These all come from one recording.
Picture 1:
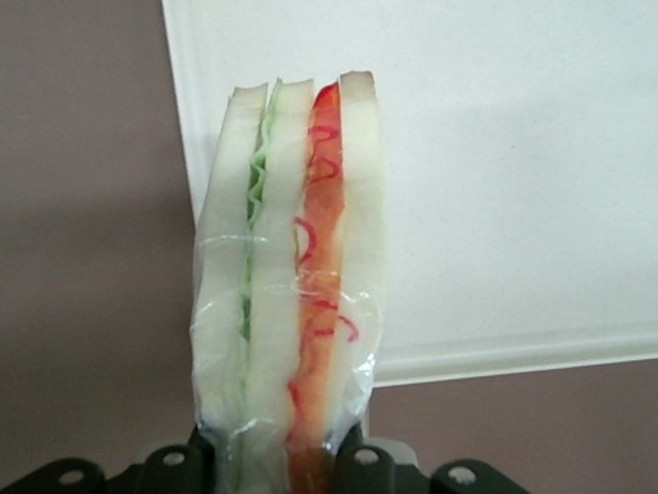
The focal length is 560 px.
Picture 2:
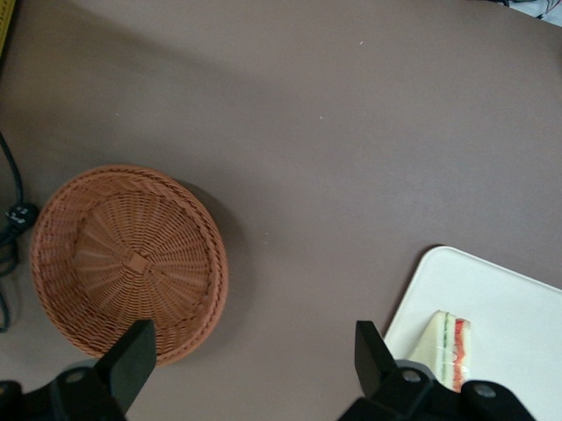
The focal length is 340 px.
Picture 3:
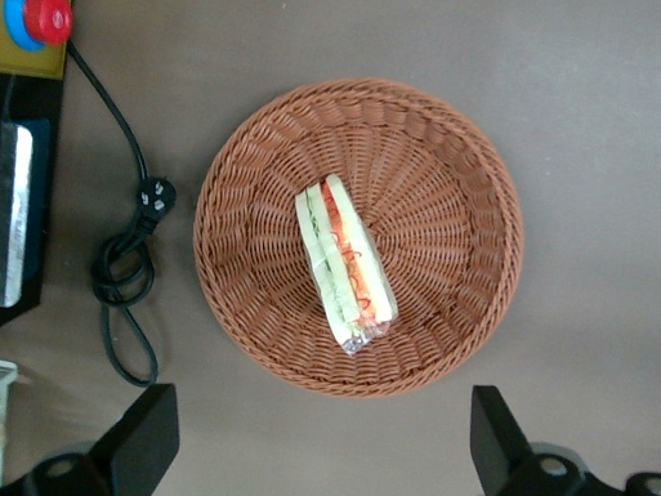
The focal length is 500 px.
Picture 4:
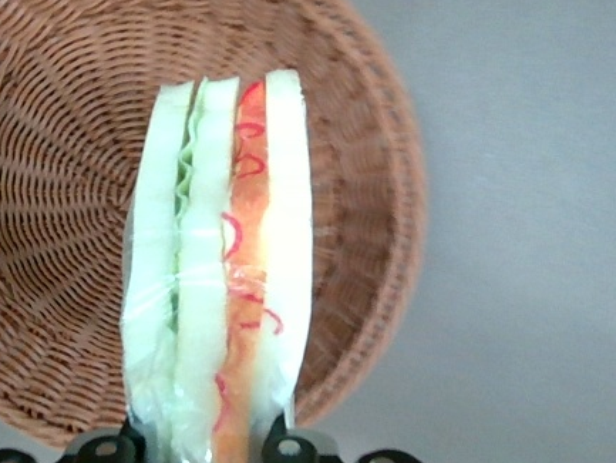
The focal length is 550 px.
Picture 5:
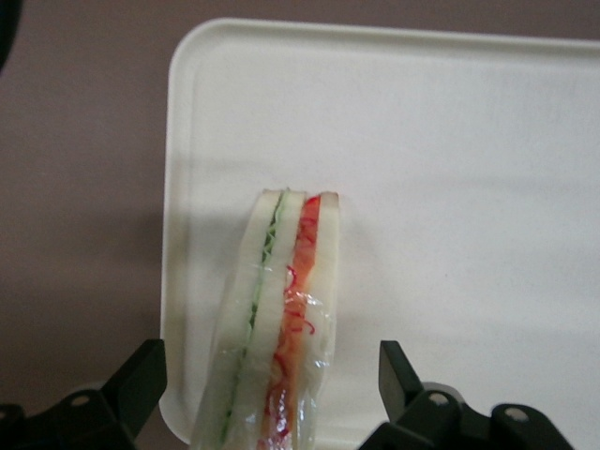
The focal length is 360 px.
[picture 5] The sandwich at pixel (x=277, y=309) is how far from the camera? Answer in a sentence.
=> Its depth is about 17.2 centimetres.
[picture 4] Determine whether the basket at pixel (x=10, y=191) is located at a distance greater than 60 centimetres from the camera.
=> No.
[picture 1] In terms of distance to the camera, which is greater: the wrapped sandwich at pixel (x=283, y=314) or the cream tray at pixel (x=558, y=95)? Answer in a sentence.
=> The cream tray is deeper.
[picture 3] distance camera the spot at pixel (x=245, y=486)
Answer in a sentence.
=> It's roughly 58.8 centimetres from the lens.
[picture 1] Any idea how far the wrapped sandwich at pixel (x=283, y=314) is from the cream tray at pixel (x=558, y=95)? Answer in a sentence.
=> My estimate is 23.1 centimetres.
